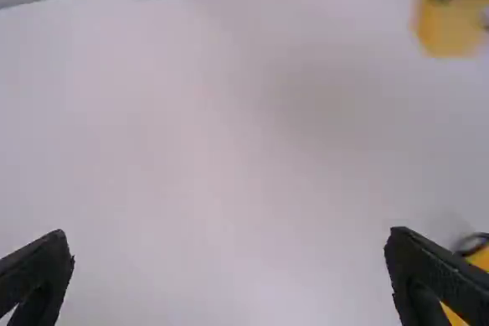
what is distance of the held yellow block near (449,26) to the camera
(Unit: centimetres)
Approximately 14.5 cm
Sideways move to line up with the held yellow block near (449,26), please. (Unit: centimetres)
Right: 9.9 cm
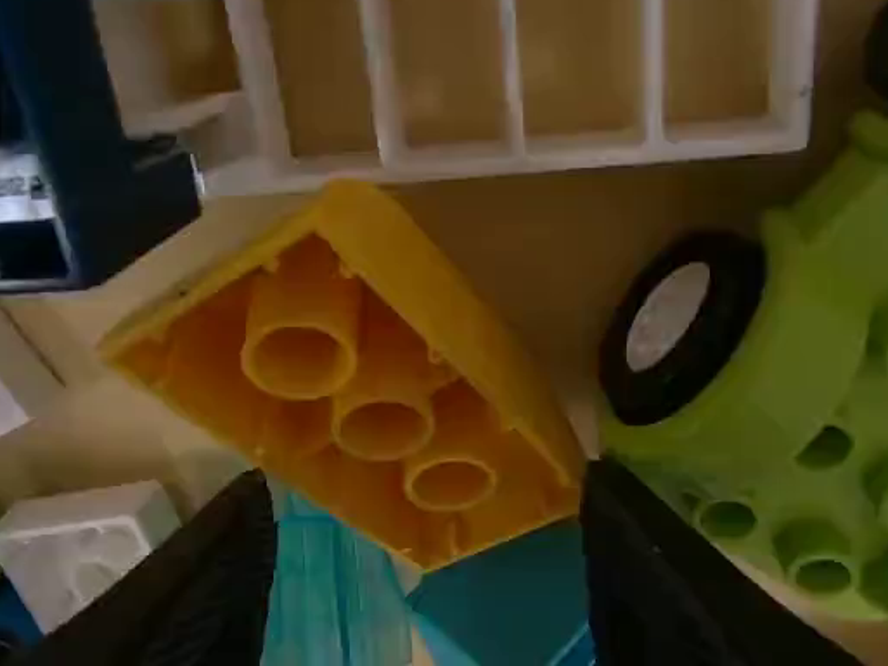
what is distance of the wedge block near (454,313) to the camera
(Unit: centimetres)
Approximately 8.3 cm
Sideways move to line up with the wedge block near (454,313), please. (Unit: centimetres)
Right: 0.3 cm
